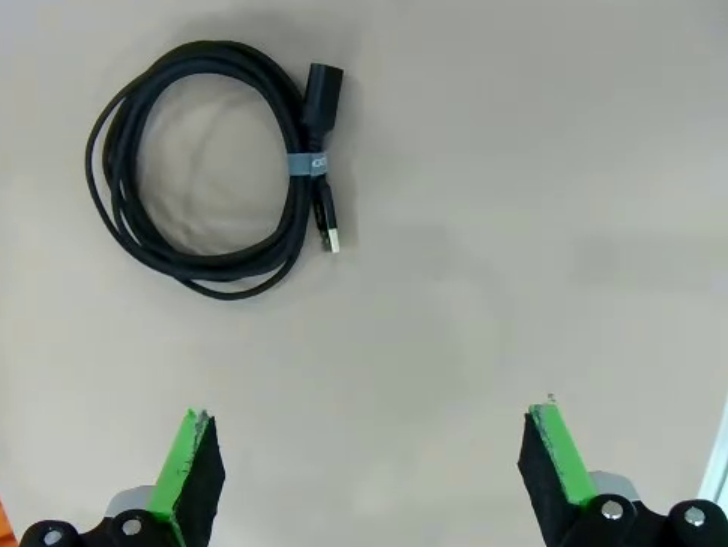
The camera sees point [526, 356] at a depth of 28 cm.
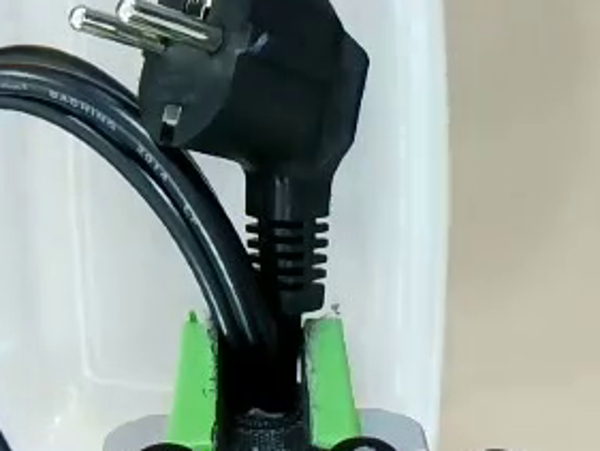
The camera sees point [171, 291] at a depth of 36 cm.
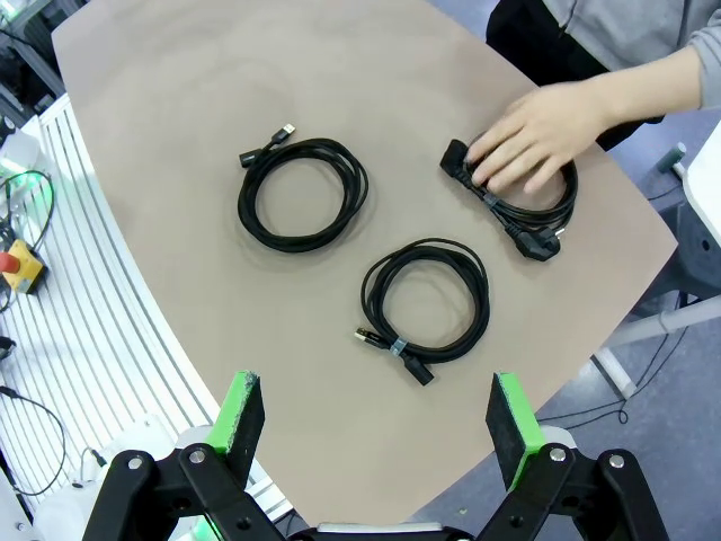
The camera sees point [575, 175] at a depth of 46 cm.
